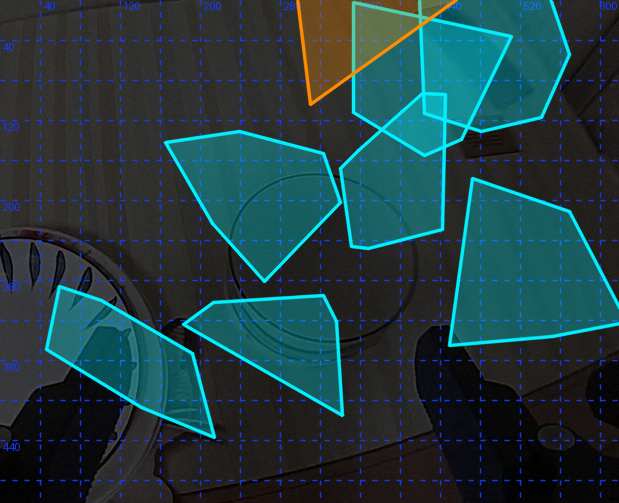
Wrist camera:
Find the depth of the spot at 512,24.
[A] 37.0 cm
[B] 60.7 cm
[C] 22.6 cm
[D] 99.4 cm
B
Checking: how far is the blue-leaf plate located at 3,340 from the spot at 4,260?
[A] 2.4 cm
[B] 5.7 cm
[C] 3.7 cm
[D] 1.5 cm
B
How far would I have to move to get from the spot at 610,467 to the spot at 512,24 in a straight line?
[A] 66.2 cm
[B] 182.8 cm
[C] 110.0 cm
A
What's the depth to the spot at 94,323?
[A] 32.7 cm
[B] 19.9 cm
A
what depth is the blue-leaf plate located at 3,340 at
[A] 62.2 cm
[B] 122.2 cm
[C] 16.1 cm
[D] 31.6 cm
D
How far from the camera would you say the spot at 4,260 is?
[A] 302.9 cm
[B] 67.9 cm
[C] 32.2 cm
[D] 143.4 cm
C
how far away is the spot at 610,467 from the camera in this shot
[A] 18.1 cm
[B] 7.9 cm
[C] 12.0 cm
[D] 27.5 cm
B
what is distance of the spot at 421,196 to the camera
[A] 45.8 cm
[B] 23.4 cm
A
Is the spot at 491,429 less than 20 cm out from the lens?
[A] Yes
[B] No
A
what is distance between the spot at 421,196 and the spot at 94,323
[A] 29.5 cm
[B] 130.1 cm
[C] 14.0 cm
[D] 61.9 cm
A
